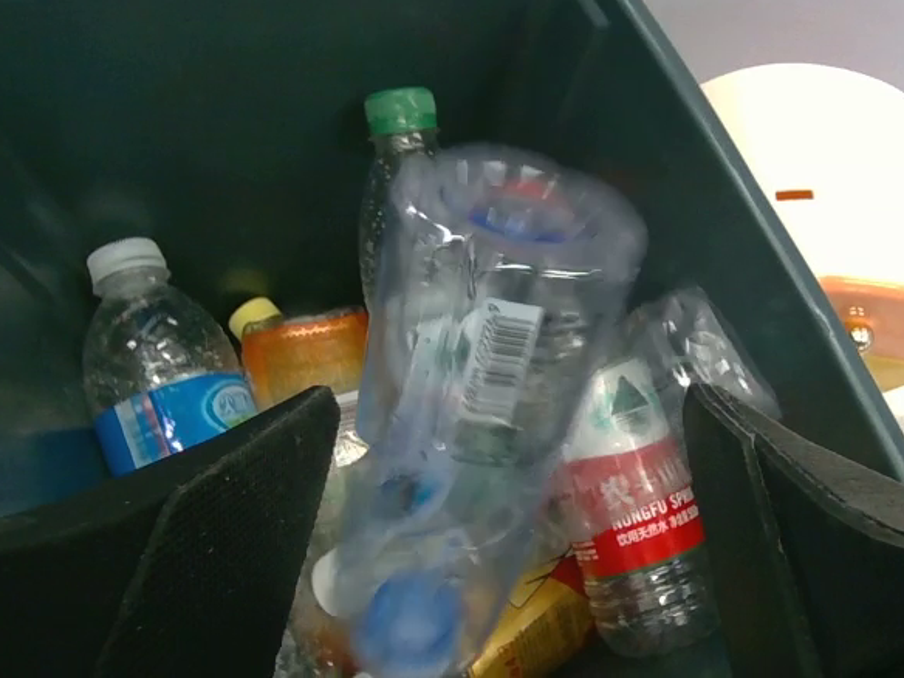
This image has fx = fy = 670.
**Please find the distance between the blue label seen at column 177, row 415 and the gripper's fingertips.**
19.5 centimeters

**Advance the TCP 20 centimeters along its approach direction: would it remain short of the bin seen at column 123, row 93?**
No

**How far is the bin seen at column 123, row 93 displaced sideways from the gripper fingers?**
15.0 centimeters left

